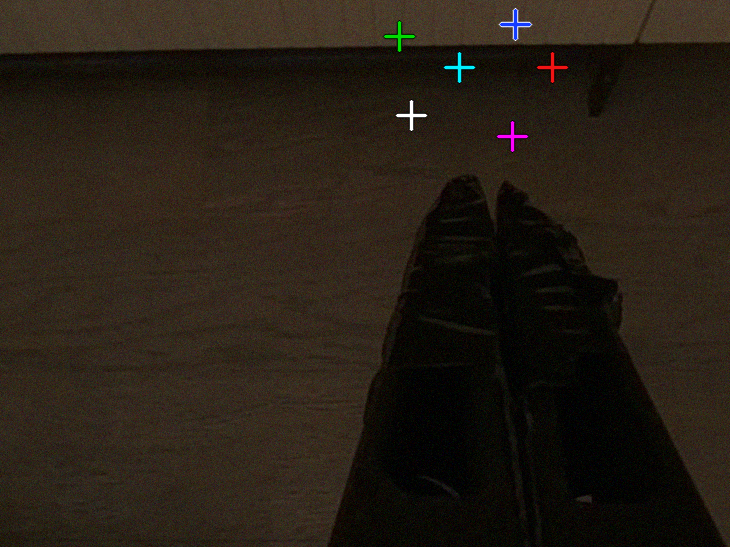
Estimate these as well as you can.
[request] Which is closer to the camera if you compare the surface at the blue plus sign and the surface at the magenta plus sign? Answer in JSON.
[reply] {"estimate": "surface at the blue plus sign"}
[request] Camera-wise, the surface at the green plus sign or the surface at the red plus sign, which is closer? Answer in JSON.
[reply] {"estimate": "surface at the green plus sign"}
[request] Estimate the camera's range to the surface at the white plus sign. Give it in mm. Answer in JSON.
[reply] {"estimate_mm": 782}
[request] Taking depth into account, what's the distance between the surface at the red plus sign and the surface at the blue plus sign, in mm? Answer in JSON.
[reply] {"estimate_mm": 155}
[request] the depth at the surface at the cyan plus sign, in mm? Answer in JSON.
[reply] {"estimate_mm": 796}
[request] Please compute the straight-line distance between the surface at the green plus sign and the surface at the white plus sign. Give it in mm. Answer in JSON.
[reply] {"estimate_mm": 125}
